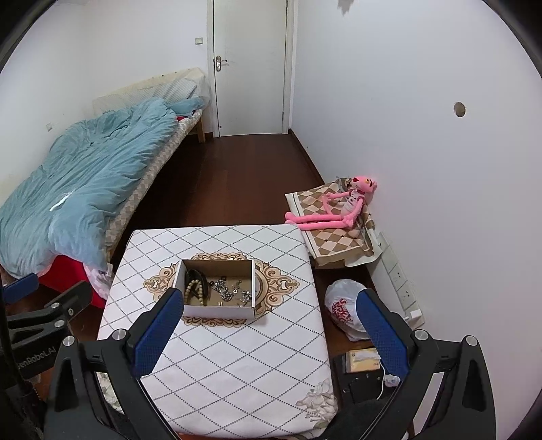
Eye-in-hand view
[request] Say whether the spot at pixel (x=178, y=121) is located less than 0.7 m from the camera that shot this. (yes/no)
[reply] No.
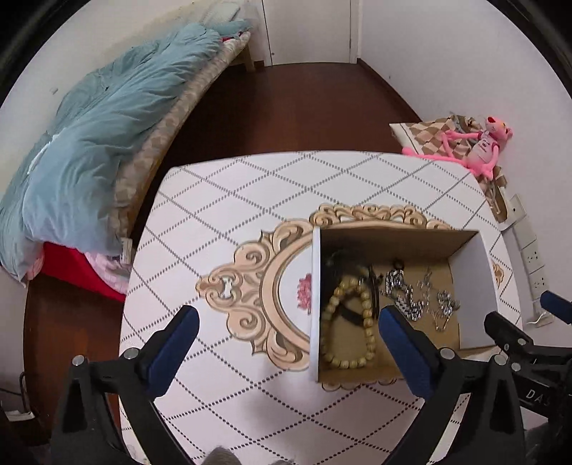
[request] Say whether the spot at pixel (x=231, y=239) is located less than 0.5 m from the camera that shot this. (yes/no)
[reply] Yes.
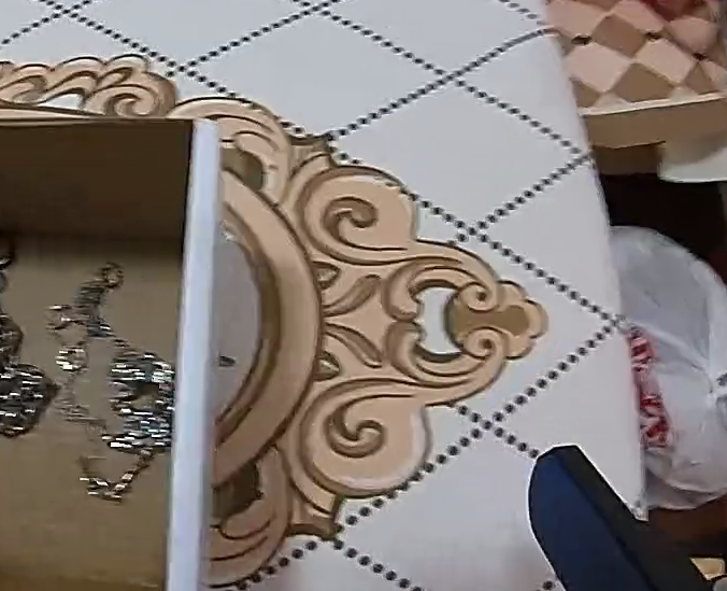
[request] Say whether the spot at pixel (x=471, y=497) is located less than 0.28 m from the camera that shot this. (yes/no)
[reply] Yes.
